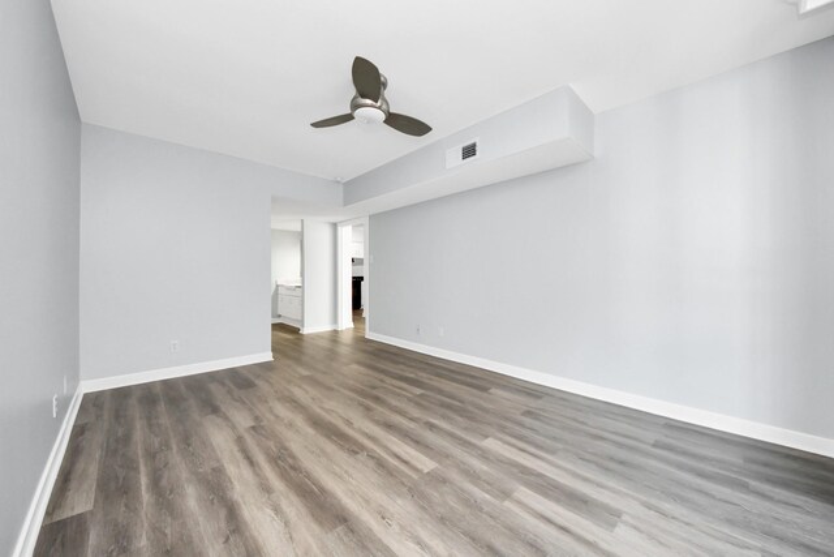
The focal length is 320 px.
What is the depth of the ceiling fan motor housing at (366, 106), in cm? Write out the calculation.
Edges: (381, 74), (381, 123)
Physical span: about 35.2 cm
Apparent span = 123 - 74 = 49 px
Depth = focal length * physical span / apparent span = 320 * 35.2 / 49 = 229.9 cm
